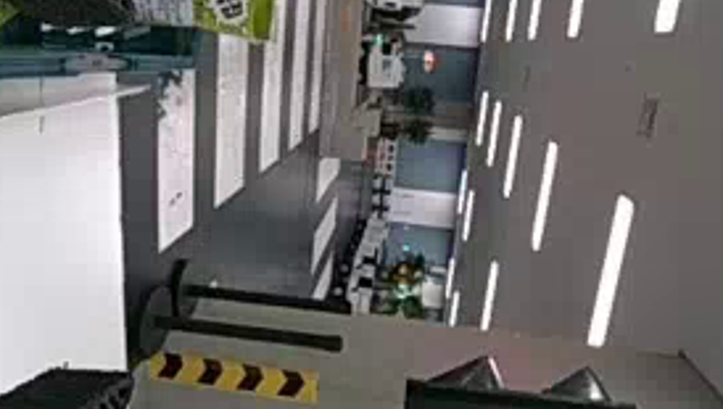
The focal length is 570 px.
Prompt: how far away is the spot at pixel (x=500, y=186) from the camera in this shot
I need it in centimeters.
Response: Roughly 963.5 centimeters.

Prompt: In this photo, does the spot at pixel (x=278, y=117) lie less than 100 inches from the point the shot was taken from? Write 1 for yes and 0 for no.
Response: 0

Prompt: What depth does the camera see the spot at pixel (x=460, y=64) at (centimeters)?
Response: Roughly 1377.0 centimeters.

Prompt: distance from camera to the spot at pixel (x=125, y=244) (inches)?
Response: Roughly 90.8 inches.

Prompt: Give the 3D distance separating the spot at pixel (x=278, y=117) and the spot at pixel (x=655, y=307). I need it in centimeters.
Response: Roughly 300.4 centimeters.

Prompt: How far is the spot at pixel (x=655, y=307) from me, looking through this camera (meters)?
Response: Roughly 3.525 meters.

